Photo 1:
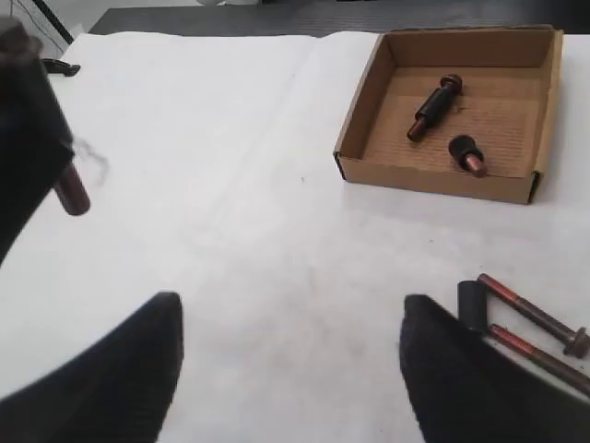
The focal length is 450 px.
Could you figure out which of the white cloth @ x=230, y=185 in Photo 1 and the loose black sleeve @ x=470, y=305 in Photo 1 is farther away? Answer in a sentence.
When the white cloth @ x=230, y=185 in Photo 1 and the loose black sleeve @ x=470, y=305 in Photo 1 are compared by camera distance, the farther is the white cloth.

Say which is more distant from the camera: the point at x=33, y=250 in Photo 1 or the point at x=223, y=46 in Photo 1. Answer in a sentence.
Checking the point at x=33, y=250 in Photo 1 against the point at x=223, y=46 in Photo 1, the farther from the camera turns out to be the point at x=223, y=46 in Photo 1.

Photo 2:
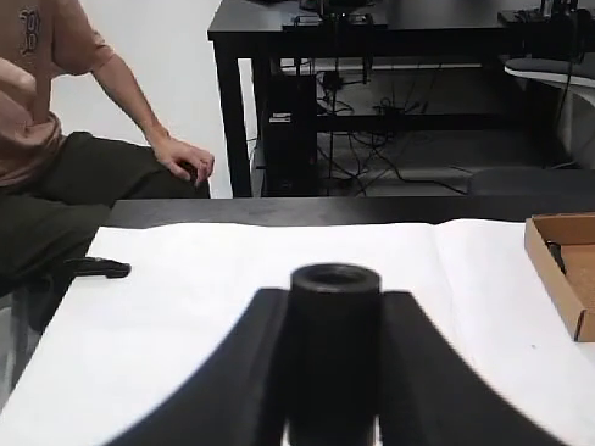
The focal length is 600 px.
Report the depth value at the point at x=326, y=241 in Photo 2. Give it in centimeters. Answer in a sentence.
The distance from the camera to the point at x=326, y=241 in Photo 2 is 72.3 centimeters.

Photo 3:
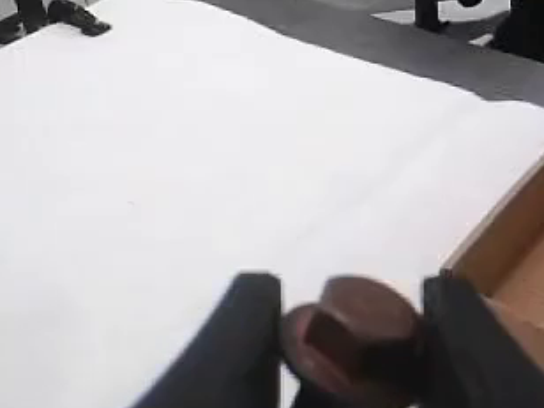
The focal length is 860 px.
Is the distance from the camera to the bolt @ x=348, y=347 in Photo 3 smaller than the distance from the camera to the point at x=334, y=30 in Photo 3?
Yep

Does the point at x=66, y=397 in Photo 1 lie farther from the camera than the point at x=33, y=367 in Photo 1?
Nope

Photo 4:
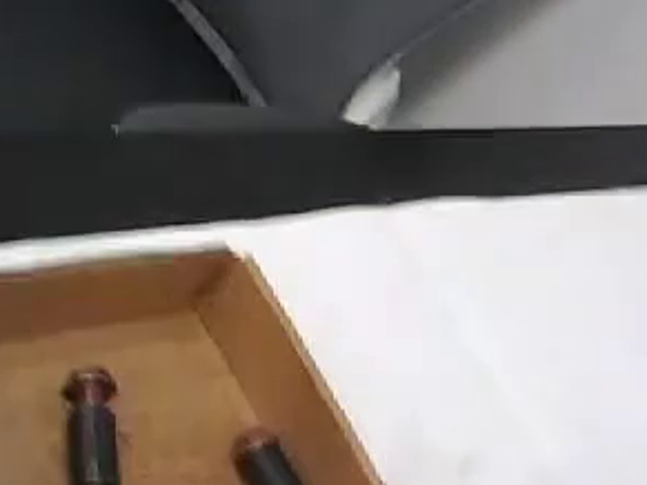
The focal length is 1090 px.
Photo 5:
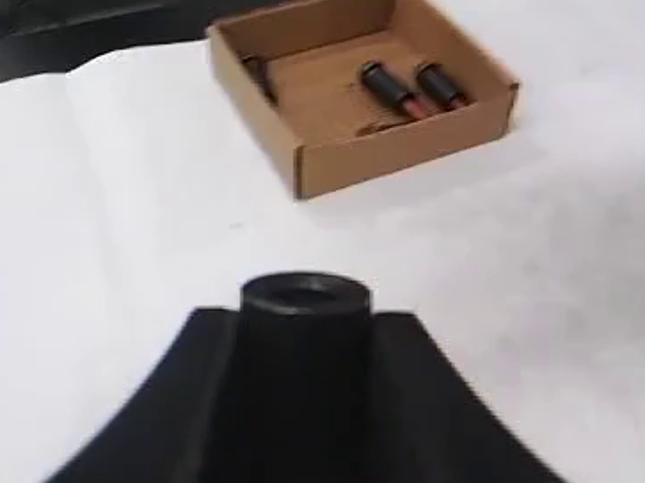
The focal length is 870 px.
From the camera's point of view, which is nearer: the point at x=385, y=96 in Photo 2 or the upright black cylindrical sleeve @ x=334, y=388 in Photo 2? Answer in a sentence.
Depth-wise, of the point at x=385, y=96 in Photo 2 and the upright black cylindrical sleeve @ x=334, y=388 in Photo 2, the nearer is the upright black cylindrical sleeve @ x=334, y=388 in Photo 2.

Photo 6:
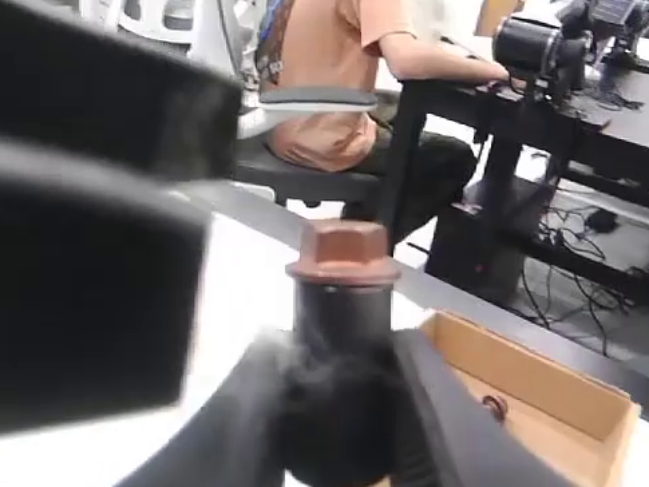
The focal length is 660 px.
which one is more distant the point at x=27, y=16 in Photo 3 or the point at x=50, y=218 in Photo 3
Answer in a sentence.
Between the point at x=27, y=16 in Photo 3 and the point at x=50, y=218 in Photo 3, the one lying at greater depth is the point at x=27, y=16 in Photo 3.

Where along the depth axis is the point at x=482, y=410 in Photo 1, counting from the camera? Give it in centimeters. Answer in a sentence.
The depth at the point at x=482, y=410 in Photo 1 is 7.7 centimeters.

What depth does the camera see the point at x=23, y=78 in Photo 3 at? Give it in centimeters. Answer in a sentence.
The point at x=23, y=78 in Photo 3 is at a depth of 73.4 centimeters.

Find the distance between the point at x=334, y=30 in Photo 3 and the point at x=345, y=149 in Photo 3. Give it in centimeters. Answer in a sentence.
The point at x=334, y=30 in Photo 3 and the point at x=345, y=149 in Photo 3 are 18.4 centimeters apart.

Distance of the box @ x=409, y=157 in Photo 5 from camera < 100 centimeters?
Yep

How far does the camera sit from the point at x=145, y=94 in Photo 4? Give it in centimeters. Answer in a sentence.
The image puts the point at x=145, y=94 in Photo 4 at a depth of 104.6 centimeters.

